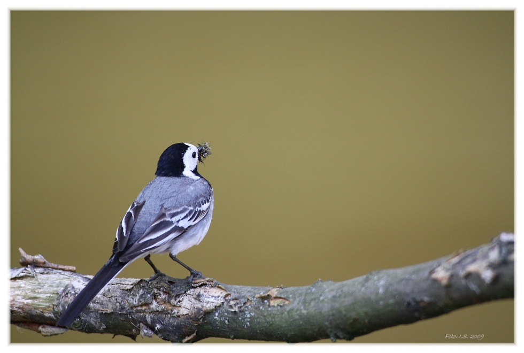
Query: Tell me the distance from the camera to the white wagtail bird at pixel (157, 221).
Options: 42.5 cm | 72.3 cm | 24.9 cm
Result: 42.5 cm
